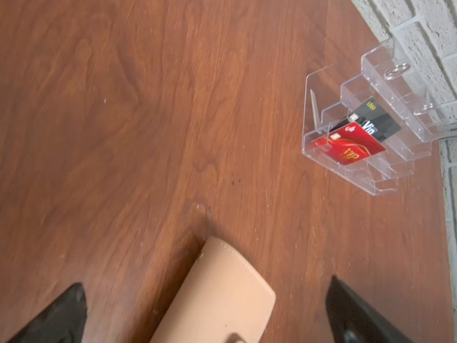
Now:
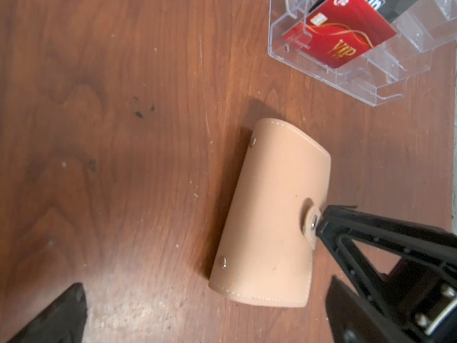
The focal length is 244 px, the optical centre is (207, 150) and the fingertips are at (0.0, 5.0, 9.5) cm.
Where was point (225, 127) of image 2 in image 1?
[275, 197]
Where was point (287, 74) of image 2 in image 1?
[313, 166]
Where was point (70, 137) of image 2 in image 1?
[202, 191]
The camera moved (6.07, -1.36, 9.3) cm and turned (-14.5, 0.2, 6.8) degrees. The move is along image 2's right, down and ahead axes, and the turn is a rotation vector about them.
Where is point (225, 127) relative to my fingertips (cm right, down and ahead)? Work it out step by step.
Match in image 1: (275, 197)
Lens distortion: small
Without the rotation = (275, 197) rotated by (14.5, -0.2, -6.8) degrees = (275, 127)
Parallax in x = 275 − 225 = 50 px
Pixels from centre = 275 − 207 = 68 px
Depth = (focal length × move right − pixels from centre × move ahead) / parallax = (244 × 6.07 − 68 × 9.3) / 50 = (1481.08 − 632.4) / 50 = 848.68 / 50 = 17.0 cm
Right of the camera = (x − centre x) × depth / focal length = (225 − 207) × 17.0 / 244 = 1.3 cm
Down from the camera = (y − centre y) × depth / focal length = (127 − 150) × 17.0 / 244 = -1.6 cm
From the fingertips = (right, down, depth) − fingertips = (1.3, -1.6, 17.0) − (0.0, 5.0, 9.5) = (1.3, -6.6, 7.5) cm
Would the fingertips close on that exact spot? no
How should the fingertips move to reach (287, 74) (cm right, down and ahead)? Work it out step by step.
Match in image 1: (313, 166)
Lens distortion: small
Without the rotation = (313, 166) rotated by (14.5, -0.2, -6.8) degrees = (312, 91)
Parallax in x = 312 − 287 = 25 px
Pixels from centre = 312 − 207 = 105 px
Depth = (focal length × move right − pixels from centre × move ahead) / parallax = (244 × 6.07 − 105 × 9.3) / 25 = (1481.08 − 976.5) / 25 = 504.58 / 25 = 20.2 cm
Right of the camera ≈ 6.6 cm
Down from the camera ≈ -5.9 cm
From the fingertips = (right, down, depth) − fingertips = (6.6, -5.9, 20.2) − (0.0, 5.0, 9.5) = (6.6, -10.9, 10.7) cm
Would the fingertips close on that exact spot? no
